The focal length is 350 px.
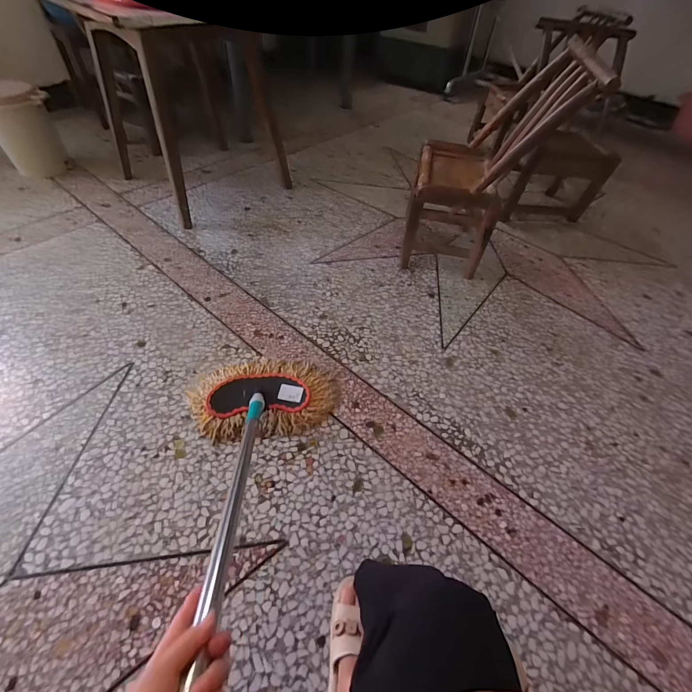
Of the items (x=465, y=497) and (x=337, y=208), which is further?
(x=337, y=208)

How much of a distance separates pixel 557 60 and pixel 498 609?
149.5cm

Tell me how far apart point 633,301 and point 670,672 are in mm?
1045

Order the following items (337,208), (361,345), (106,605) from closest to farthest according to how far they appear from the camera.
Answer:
(106,605), (361,345), (337,208)

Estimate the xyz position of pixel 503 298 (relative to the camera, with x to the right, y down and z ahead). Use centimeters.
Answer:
(55.6, -16.8, 122.9)

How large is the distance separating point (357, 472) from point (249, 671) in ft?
1.261

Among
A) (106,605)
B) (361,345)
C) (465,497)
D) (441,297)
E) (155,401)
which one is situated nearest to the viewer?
(106,605)

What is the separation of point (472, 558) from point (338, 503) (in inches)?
11.42

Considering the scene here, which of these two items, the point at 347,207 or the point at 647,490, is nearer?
the point at 647,490

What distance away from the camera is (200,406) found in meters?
0.856

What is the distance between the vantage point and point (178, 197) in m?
1.324

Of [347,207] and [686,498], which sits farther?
[347,207]

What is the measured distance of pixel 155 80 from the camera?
1.131 metres

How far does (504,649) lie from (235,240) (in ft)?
4.519

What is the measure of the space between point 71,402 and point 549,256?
1641mm

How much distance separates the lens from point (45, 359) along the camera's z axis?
0.946 metres

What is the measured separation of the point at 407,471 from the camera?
0.820 meters

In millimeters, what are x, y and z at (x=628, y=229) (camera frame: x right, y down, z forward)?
(1208, -497, 1492)

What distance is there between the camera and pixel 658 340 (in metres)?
1.100

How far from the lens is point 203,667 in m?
0.309

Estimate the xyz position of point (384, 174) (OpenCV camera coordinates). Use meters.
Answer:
(0.204, -0.903, 1.837)

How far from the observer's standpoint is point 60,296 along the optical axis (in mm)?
1107

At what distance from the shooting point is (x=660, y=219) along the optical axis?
1.350 meters
